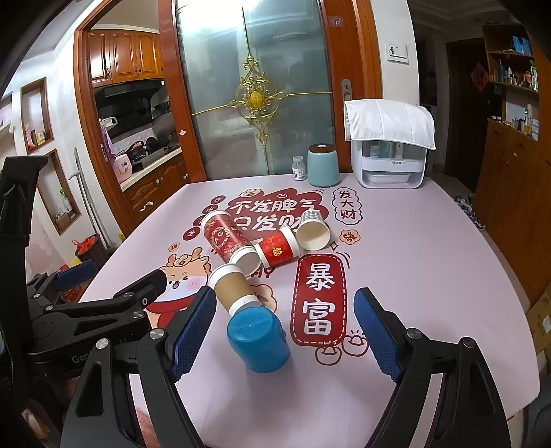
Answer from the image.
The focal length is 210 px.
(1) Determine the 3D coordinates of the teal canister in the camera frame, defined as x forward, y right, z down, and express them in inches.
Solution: 25.4, 4.8, -10.2
